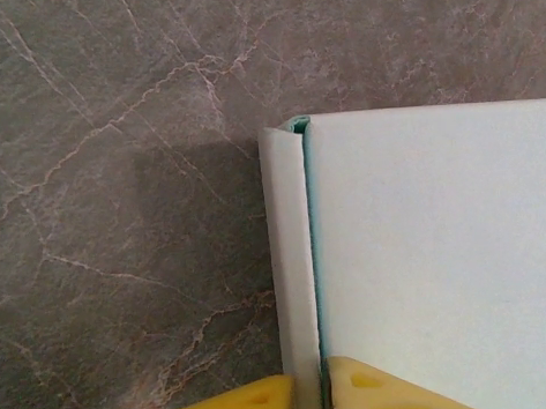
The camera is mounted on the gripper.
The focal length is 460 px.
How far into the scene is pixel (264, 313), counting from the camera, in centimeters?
Approximately 12.8 cm
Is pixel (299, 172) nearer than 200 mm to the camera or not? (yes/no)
Yes
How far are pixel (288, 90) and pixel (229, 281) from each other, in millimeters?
Approximately 57 mm
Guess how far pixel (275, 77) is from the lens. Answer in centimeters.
Approximately 13.0 cm
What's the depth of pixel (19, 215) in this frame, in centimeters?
Approximately 9.1 cm
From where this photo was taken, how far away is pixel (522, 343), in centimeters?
Approximately 11.2 cm
